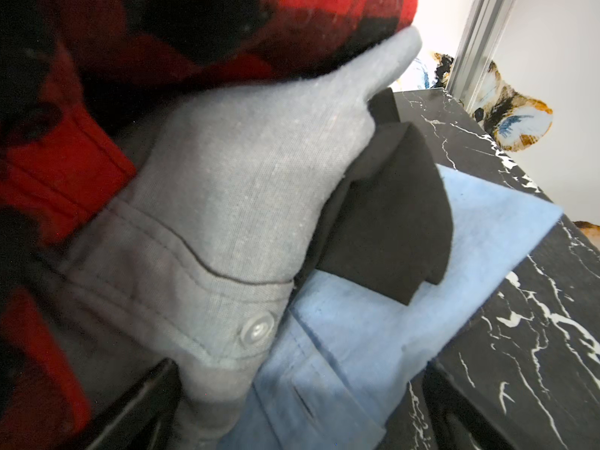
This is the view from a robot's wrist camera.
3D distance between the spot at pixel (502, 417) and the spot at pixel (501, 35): 18 inches
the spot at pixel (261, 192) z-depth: 3 inches
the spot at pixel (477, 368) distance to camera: 6 inches
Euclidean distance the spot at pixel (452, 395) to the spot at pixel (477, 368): 4 inches
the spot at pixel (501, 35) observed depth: 13 inches
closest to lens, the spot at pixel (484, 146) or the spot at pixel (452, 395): the spot at pixel (452, 395)
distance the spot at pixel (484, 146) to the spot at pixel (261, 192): 13 inches
